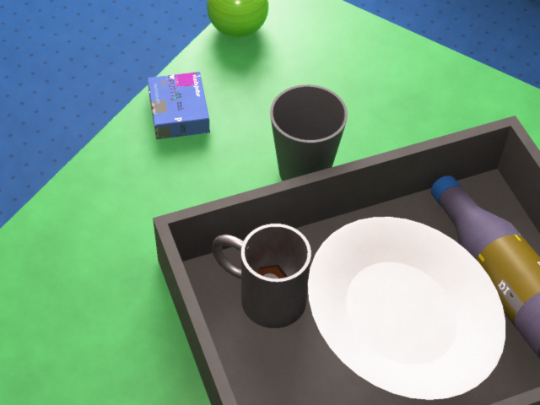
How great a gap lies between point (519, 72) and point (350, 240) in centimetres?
127.2

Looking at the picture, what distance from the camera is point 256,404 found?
0.939 metres

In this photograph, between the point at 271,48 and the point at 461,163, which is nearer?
the point at 461,163

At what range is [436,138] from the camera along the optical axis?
3.431 feet

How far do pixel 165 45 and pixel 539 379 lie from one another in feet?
4.465

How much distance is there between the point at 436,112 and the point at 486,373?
37.3 centimetres

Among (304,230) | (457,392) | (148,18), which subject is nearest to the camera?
(457,392)

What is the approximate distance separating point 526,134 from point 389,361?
30.8cm

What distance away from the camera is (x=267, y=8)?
121.0 cm

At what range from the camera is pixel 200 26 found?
2.170 m

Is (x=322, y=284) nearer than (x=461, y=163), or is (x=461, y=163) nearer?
(x=322, y=284)

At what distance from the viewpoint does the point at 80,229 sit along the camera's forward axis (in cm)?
105.8

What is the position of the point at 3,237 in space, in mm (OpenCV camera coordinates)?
(-278, 37, 1051)

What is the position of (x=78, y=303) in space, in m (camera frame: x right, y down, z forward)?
(-0.192, 0.101, 1.004)

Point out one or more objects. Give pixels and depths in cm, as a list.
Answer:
- bottle (497, 256): 96.7 cm
- mug (264, 292): 93.8 cm

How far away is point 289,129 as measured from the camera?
1.093m

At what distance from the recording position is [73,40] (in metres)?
2.137

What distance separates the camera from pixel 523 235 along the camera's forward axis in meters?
1.062
